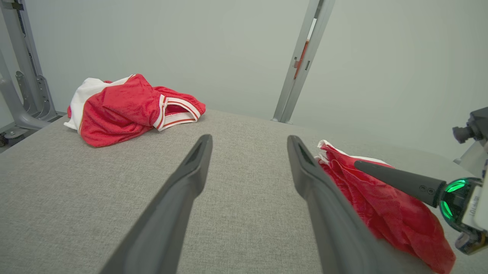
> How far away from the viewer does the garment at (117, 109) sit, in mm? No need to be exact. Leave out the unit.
280
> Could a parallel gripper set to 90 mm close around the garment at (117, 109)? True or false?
False
